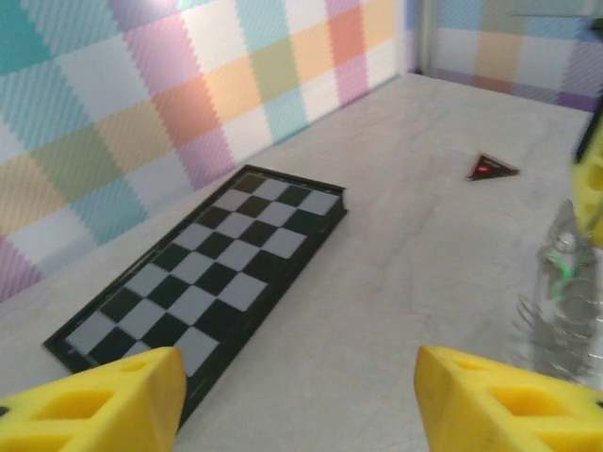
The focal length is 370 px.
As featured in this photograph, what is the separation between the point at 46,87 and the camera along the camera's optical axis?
0.46m

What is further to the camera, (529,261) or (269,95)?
(269,95)

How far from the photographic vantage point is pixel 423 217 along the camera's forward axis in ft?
1.60

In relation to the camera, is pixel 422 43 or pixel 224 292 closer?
pixel 224 292

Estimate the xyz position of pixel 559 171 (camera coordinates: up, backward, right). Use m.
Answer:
(0.076, -0.500, 0.359)

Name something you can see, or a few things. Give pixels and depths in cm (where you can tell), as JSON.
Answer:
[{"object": "dark red triangle", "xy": [493, 168], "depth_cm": 51.9}, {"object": "keyring", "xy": [563, 298]}]

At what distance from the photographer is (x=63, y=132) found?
1.604ft

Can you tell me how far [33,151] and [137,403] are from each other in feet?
1.74

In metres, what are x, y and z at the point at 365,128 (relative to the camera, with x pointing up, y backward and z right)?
(0.182, -0.682, 0.127)

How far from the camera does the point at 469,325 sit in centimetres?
36.4

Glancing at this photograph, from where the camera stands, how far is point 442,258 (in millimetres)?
431

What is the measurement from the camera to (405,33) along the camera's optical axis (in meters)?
0.80

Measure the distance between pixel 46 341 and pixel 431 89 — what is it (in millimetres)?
760

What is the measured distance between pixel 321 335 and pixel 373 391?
7.6 centimetres

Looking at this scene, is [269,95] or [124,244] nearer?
[124,244]

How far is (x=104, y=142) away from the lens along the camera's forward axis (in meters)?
0.53

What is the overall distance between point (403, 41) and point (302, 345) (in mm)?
718

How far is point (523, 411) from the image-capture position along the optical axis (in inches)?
2.84
